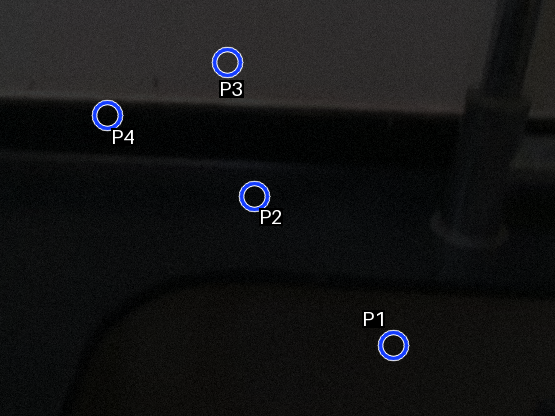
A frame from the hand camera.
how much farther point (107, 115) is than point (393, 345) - 113 millimeters
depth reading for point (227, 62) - 474 millimeters
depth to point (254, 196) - 458 millimeters
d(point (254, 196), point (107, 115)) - 132 millimeters
